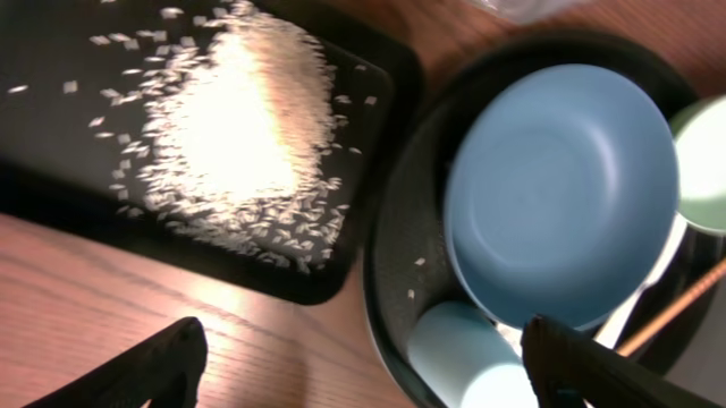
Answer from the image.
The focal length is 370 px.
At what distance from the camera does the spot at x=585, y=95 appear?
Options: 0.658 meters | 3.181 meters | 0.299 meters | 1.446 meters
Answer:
0.299 meters
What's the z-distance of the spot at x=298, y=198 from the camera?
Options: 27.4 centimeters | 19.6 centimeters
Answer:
27.4 centimeters
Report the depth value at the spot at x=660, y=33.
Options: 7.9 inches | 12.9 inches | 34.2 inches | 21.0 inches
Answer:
12.9 inches
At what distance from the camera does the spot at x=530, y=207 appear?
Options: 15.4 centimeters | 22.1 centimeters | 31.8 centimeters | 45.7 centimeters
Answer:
31.8 centimeters
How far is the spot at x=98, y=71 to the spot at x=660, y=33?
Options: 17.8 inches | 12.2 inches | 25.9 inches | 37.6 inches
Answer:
17.8 inches
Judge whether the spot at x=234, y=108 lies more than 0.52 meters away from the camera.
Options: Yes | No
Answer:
No
